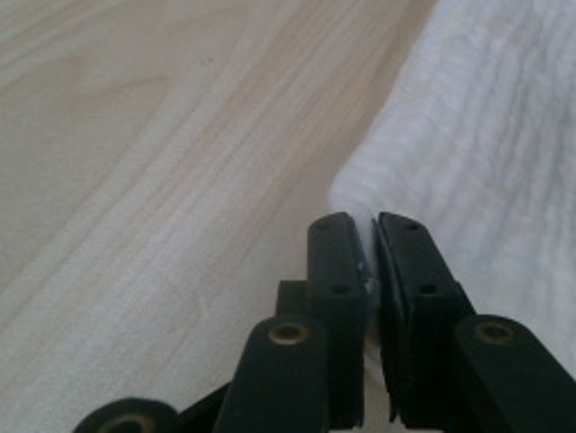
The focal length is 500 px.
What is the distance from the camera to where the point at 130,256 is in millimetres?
116

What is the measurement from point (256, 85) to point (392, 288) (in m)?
0.089

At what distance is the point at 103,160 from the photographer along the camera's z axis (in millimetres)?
126

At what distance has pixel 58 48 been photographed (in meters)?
0.139

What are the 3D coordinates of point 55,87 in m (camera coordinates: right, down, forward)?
(-0.060, -0.034, 0.133)

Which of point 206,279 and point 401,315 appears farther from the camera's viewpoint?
point 206,279

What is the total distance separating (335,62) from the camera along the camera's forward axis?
0.530ft

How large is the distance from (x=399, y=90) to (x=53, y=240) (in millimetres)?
110

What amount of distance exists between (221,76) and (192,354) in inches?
3.20

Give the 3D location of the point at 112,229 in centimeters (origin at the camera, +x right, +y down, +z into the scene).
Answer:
(-4.1, 0.3, 11.8)

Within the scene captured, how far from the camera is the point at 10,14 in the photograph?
0.460 ft

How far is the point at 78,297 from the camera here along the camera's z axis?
11.0 cm

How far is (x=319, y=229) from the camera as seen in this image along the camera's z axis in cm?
9.8

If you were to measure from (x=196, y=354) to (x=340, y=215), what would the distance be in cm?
4.4

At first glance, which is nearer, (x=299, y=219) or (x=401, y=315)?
(x=401, y=315)

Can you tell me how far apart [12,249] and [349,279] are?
0.252 feet

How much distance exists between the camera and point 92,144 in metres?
0.127

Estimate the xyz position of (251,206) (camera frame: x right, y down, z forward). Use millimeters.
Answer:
(-9, -3, 130)

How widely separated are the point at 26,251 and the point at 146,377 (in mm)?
39

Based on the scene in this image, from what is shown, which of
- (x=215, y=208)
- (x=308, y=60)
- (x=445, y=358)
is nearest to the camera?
(x=445, y=358)

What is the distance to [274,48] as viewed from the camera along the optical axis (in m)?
0.158

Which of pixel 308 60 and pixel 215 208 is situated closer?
pixel 215 208

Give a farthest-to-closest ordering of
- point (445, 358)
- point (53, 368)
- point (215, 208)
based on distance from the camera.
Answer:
1. point (215, 208)
2. point (53, 368)
3. point (445, 358)
